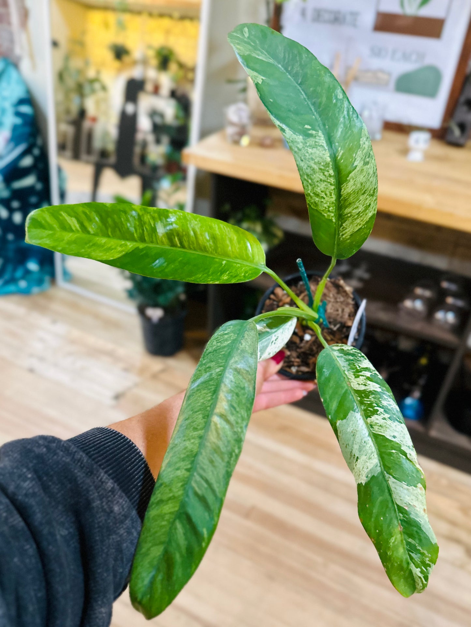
The camera depth at the ribbed sleeve cuff is 60.3 cm.
In the comparison between the green leaf seen at (195, 468) and the spot at pixel (267, 84), the closer to the camera is the green leaf seen at (195, 468).
The depth of the spot at pixel (123, 507) is 57.3 cm.
